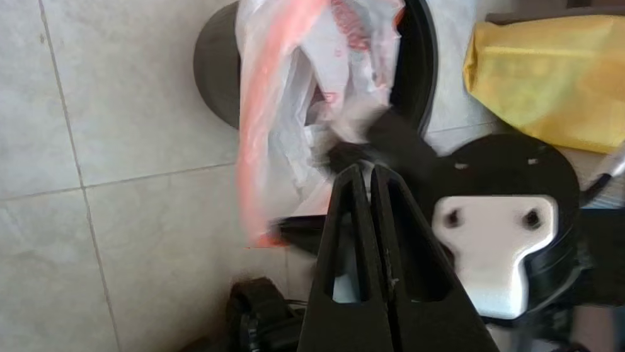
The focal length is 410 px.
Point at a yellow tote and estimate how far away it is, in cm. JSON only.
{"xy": [569, 78], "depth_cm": 77.5}
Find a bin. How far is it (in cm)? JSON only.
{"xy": [419, 57], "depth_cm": 48.8}
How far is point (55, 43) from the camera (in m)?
0.518
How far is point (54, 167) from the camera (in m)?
0.550
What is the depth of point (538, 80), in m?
0.817
